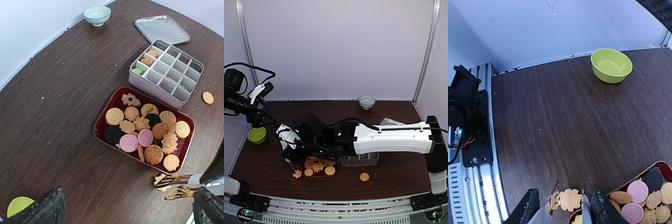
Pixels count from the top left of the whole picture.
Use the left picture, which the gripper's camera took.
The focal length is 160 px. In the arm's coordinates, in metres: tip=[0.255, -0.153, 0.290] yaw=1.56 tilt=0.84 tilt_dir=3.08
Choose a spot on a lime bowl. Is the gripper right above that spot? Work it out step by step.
Lime bowl: pixel (18, 205)
Where the gripper would land: (123, 186)
Gap right in the picture ≈ -0.254 m
Gap up in the picture ≈ -0.075 m
Picture right, in the arm's axes = (cos(yaw), sin(yaw)) = (cos(1.56), sin(1.56)) = (0.011, 1.000)
Picture up, in the arm's axes = (-sin(yaw), cos(yaw)) = (-1.000, 0.011)
Move = gap right × picture right + gap up × picture up = -0.254 × (0.011, 1.000) + (-0.075) × (-1.000, 0.011) = (0.072, -0.255) m
Goal = tip + move = (0.255, -0.153) + (0.072, -0.255) = (0.327, -0.408) m
Length of the move = √(0.072² + (-0.255)²) = 0.265 m
Lined up (within 0.02 m)? 0.265 ≥ 0.02, so no
